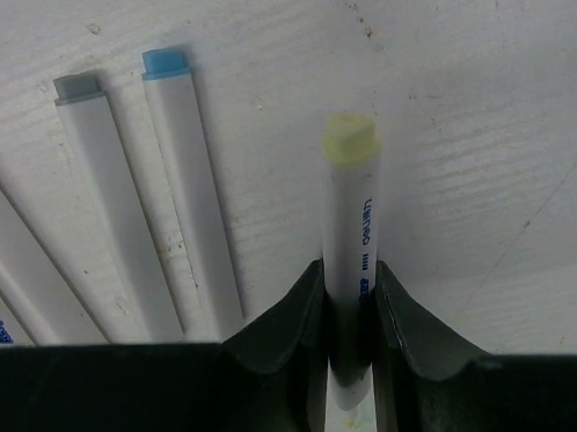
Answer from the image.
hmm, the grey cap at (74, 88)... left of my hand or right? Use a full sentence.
Aligning the TCP with the grey cap at (74, 88) requires a shift to the left.

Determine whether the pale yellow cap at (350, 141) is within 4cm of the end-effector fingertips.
no

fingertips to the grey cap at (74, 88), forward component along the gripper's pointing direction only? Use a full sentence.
Only counting the approach direction, the grey cap at (74, 88) is forward of the fingertip plane by 0.019m.

